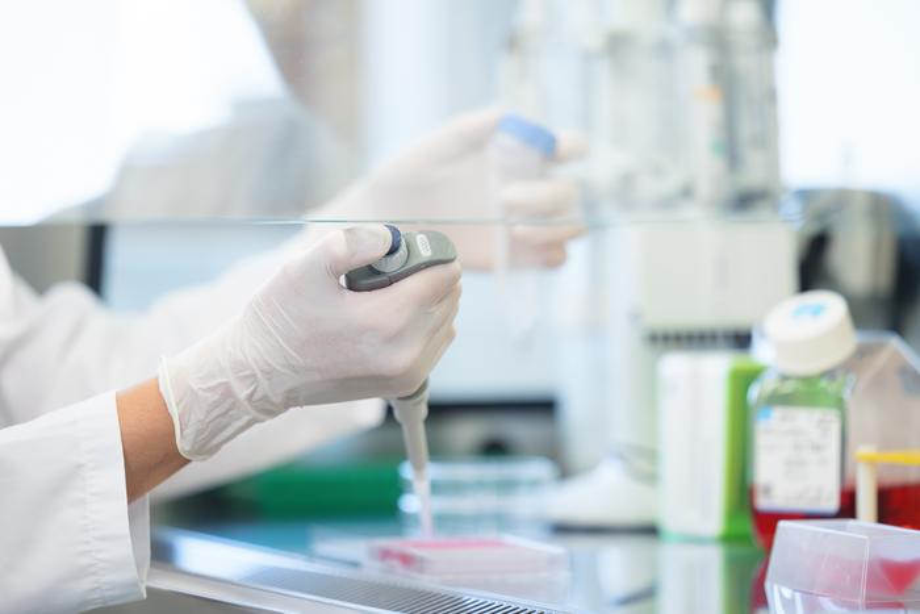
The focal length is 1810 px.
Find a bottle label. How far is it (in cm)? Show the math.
Location: (798, 459)
Opposite edges: (798, 408), (798, 512)
Size in pixels = 512 - 408 = 104 px
Physical size: about 6.2 cm
Depth = focal length * physical size / size in pixels = 1810 * 6.2 / 104 = 107.9 cm
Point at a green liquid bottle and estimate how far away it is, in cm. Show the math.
Location: (801, 414)
Opposite edges: (769, 546), (816, 291)
Size in pixels = sqrt((816 - 769)^2 + (546 - 291)^2) = 259 px
Physical size: about 15.4 cm
Depth = focal length * physical size / size in pixels = 1810 * 15.4 / 259 = 107.6 cm
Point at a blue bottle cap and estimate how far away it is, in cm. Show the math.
Location: (529, 134)
Opposite edges: (502, 118), (555, 149)
Size in pixels = sqrt((555 - 502)^2 + (149 - 118)^2) = 61 px
Physical size: about 3.9 cm
Depth = focal length * physical size / size in pixels = 1810 * 3.9 / 61 = 115.7 cm
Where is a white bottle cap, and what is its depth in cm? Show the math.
Location: (810, 333)
Opposite edges: (774, 353), (849, 312)
Size in pixels = sqrt((849 - 774)^2 + (353 - 312)^2) = 85 px
Physical size: about 5.1 cm
Depth = focal length * physical size / size in pixels = 1810 * 5.1 / 85 = 108.6 cm
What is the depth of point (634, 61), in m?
1.37
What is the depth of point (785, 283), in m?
1.31
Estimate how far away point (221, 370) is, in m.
0.92
